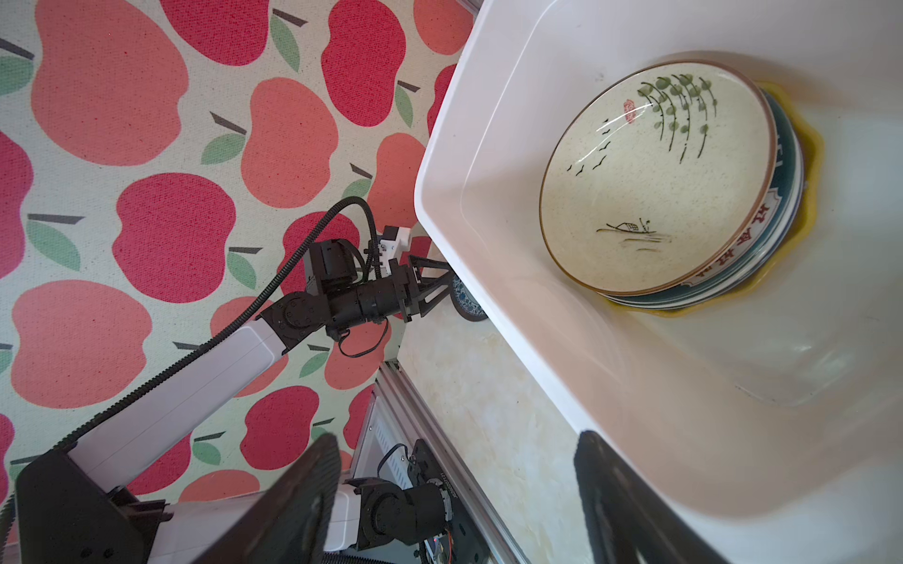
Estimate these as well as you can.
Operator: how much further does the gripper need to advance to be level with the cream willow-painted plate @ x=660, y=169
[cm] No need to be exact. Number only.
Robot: 21
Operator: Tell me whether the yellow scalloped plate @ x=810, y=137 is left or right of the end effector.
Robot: right
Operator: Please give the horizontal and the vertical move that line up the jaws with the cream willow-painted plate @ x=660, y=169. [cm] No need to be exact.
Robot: right 18 / up 4
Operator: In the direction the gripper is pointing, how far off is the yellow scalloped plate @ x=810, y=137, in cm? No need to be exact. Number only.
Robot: 16
